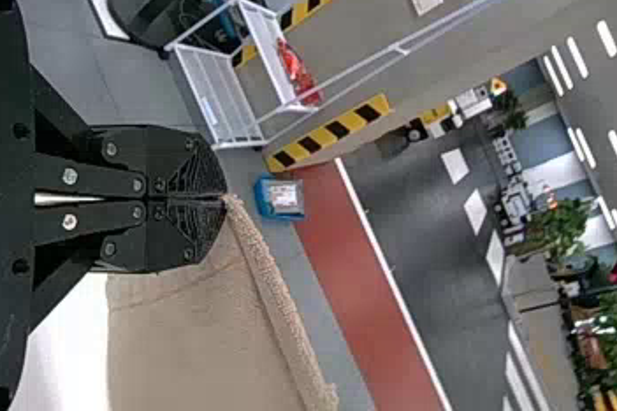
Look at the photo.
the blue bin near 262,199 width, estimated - 0.26 m
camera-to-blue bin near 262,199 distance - 1.99 m
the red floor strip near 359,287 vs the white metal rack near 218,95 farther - the red floor strip
